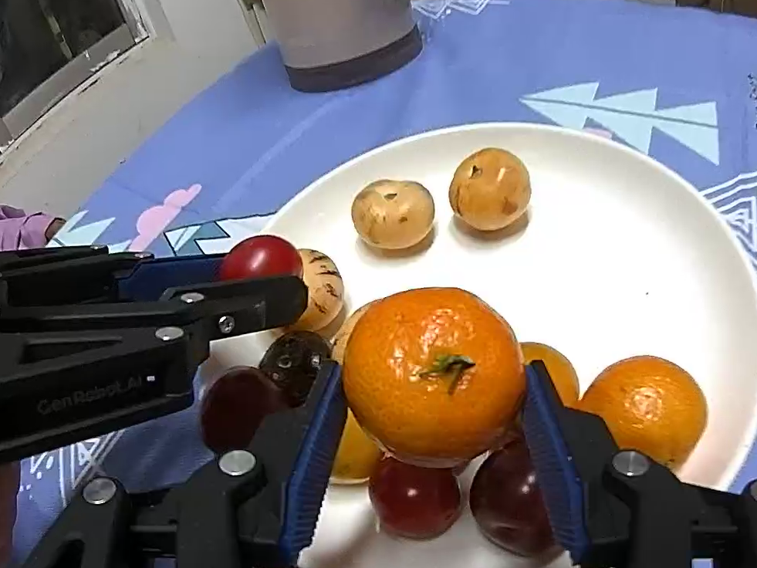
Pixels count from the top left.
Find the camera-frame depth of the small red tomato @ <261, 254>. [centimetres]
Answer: 16.8 cm
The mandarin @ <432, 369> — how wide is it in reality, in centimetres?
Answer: 4.2 cm
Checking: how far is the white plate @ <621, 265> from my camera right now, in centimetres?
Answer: 22.7 cm
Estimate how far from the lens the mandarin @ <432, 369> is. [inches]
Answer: 3.9 in
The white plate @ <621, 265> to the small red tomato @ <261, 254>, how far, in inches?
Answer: 6.7 in
